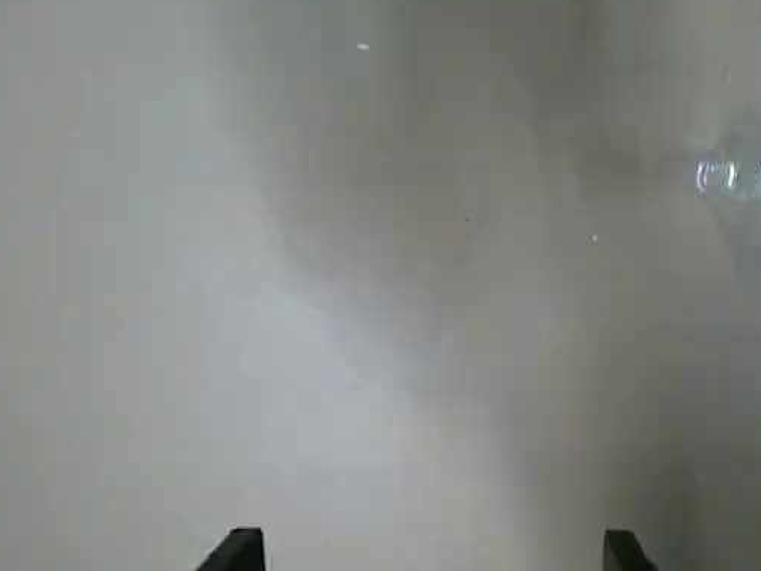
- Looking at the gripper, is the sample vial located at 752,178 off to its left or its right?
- Right.
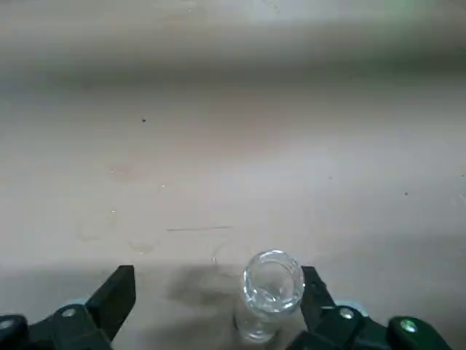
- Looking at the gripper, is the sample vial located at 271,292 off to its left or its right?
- Right.
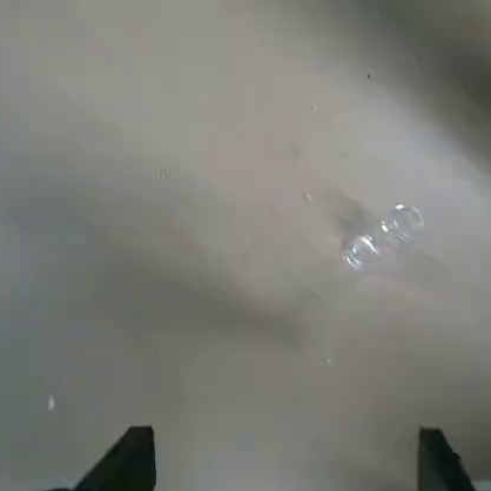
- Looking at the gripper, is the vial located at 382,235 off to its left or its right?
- Right.
